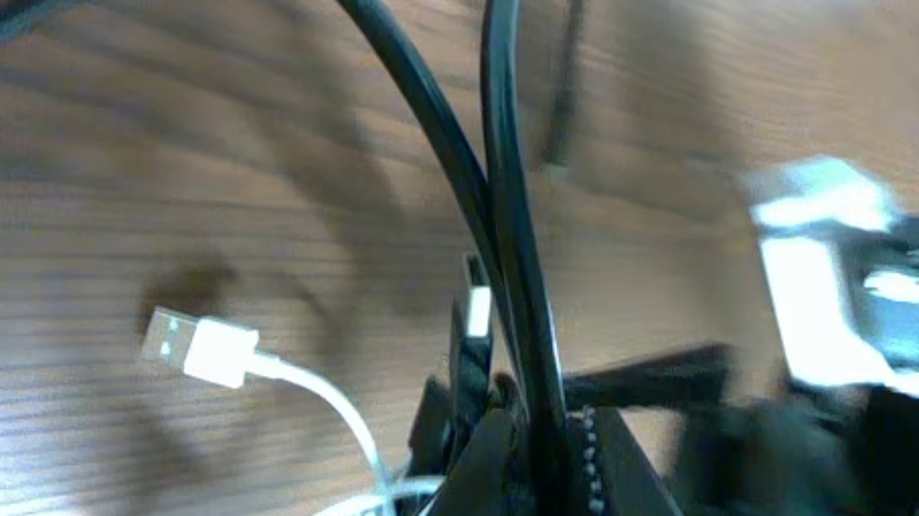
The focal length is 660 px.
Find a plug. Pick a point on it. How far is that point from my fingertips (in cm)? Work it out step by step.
Where the fingertips would meet: pixel (547, 445), depth ≈ 9.5 cm
Plug: pixel (207, 345), depth ≈ 18.2 cm
Ahead = object depth − fingertip depth = 18.2 − 9.5 = 8.7 cm
Right of the fingertips ≈ -9.6 cm
Down from the fingertips ≈ 0.3 cm
Straight-line distance = √(ahead² + right² + down²) = √(8.7² + (-9.6)² + 0.3²) = 13.0 cm
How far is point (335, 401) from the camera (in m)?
0.212
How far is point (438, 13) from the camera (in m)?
0.244
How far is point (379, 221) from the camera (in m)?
0.225
